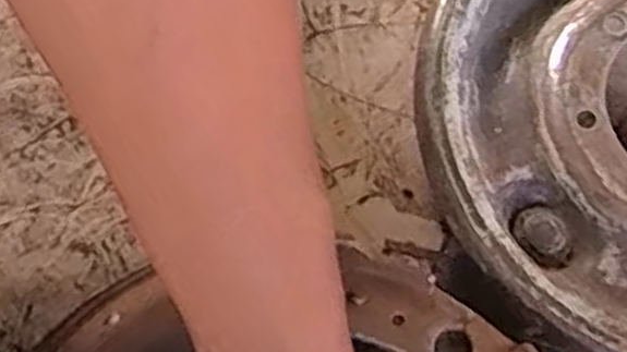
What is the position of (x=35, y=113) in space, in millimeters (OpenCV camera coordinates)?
(-147, -33, 458)

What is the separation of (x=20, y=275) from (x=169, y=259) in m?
0.194

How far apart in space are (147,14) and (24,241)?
248 millimetres

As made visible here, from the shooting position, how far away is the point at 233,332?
264mm

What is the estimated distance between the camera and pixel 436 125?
423mm

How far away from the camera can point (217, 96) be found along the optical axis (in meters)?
0.229

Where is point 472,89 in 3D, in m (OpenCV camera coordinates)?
(0.081, -0.044, 0.443)

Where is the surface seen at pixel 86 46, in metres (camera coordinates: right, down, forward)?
(-0.060, -0.034, 0.227)

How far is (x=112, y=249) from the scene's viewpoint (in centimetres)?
43.6

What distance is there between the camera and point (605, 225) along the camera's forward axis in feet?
1.378

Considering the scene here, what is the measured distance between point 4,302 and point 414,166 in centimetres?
21.3

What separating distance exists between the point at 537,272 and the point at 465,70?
0.359 feet

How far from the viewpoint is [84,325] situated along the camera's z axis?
0.352 meters

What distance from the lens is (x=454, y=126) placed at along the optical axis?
421 mm

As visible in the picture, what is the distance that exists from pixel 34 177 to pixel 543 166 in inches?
10.08

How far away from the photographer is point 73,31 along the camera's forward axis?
226 mm

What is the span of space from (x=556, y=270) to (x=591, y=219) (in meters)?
0.032

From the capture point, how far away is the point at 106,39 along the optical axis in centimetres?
22.4
